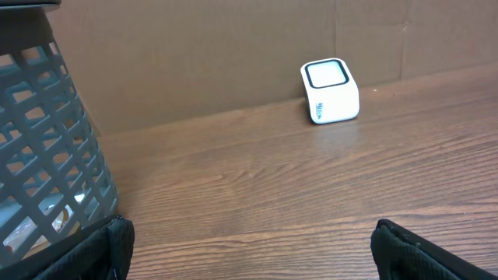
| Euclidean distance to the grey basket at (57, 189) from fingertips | 23.7cm |
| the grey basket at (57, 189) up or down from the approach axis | down |
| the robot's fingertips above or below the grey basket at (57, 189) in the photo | below |
